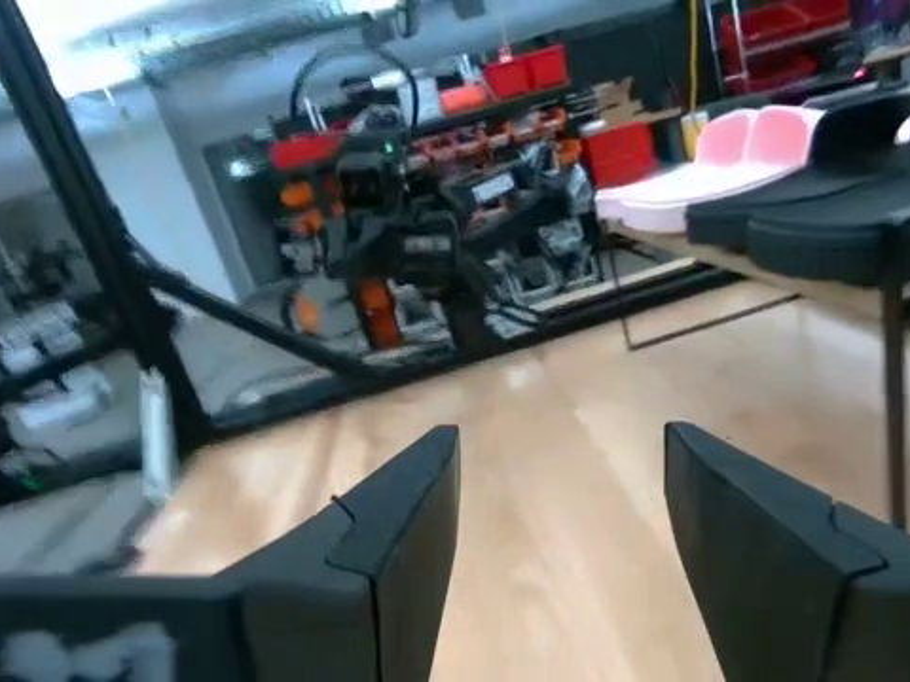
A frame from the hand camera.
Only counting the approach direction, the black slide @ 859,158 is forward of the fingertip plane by 326 millimeters.
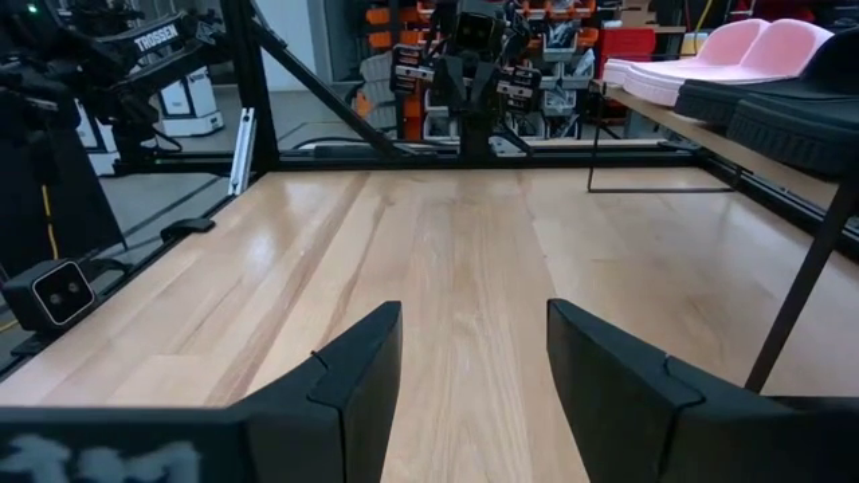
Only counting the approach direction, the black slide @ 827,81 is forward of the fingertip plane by 257 millimeters.
